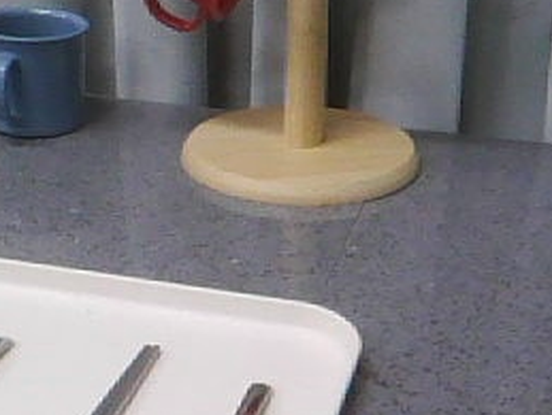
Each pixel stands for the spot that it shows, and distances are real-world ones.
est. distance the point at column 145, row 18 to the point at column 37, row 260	265 millimeters
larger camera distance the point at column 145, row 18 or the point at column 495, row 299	The point at column 145, row 18
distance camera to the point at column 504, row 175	650 millimeters
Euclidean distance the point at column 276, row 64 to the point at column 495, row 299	302 millimeters
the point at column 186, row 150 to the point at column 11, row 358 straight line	238 millimeters
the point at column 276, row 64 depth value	747 millimeters
